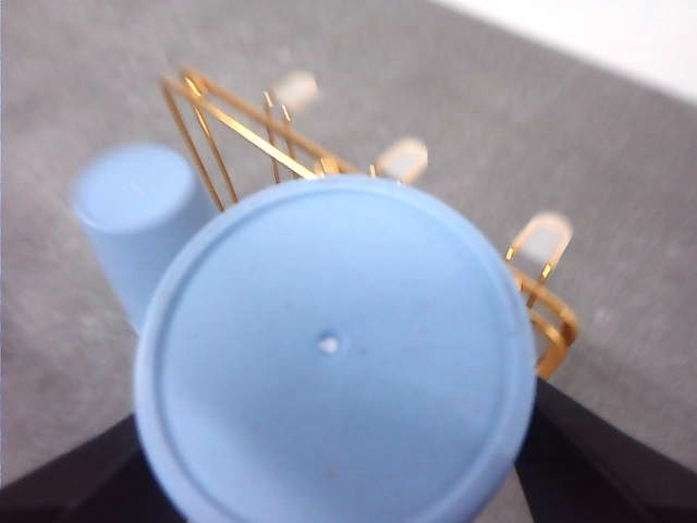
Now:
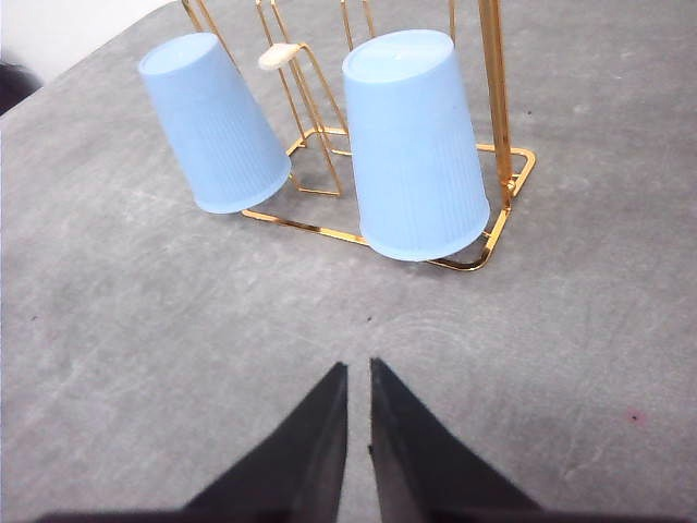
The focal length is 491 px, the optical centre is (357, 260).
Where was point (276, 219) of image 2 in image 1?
hidden
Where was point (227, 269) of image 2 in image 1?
hidden
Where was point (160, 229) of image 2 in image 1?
[84, 289]
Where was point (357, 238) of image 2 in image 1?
hidden
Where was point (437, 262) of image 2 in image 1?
hidden
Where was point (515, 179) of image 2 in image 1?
hidden
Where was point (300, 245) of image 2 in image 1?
hidden
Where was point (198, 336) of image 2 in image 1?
hidden
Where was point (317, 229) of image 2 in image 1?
hidden
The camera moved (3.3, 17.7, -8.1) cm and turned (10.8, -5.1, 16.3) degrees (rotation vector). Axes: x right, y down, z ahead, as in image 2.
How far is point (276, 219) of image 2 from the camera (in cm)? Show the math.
Same point in image 1: hidden, so can't triangulate
Depth by eye ≈ 42.5 cm
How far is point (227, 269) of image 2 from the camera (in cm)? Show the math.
Same point in image 1: hidden, so can't triangulate
Depth by eye ≈ 40.0 cm
